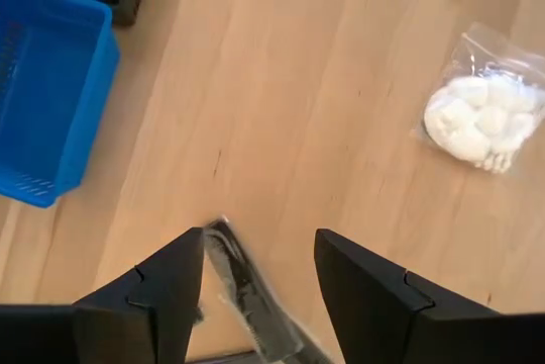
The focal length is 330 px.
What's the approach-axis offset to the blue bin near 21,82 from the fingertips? ~20.5 centimetres.
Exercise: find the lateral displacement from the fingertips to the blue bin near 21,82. 19.5 centimetres to the left.
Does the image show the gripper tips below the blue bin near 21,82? Yes.
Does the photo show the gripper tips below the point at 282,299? No.
